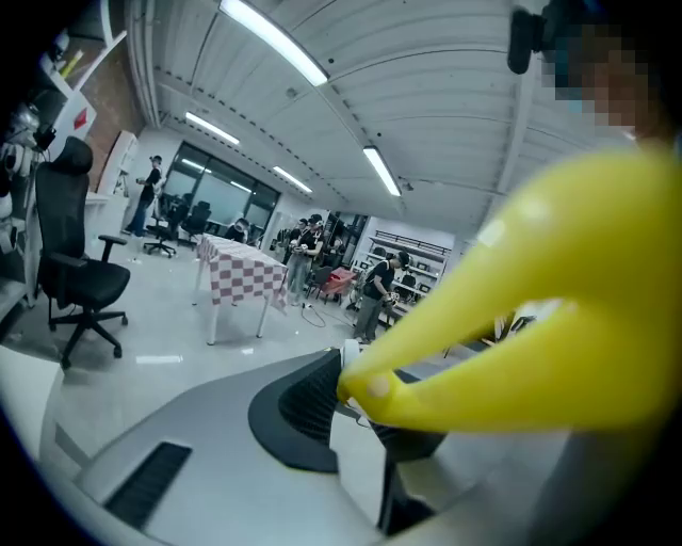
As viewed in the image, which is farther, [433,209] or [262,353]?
[433,209]

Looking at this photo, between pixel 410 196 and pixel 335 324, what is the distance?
10.097 ft

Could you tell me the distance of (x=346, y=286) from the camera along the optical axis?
377.2 cm

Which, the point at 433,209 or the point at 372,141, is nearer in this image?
the point at 372,141

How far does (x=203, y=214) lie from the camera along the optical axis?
3241 millimetres

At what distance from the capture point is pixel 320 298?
3644 millimetres

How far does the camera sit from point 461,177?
200.1cm

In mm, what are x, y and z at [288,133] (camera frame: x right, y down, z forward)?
(-1062, -2579, 2393)

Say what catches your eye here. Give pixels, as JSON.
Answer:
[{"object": "yellow handle", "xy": [533, 321]}]

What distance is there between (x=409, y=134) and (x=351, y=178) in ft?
6.23

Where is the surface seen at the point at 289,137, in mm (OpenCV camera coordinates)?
(-1070, -2586, 2487)

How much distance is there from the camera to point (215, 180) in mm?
3486

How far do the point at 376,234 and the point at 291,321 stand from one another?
3.36 metres

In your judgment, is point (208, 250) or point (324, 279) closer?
point (208, 250)

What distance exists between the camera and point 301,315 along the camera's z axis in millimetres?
2406

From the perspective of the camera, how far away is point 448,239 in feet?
11.89

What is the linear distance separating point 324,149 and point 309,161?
0.74m

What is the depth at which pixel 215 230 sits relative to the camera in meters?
3.92
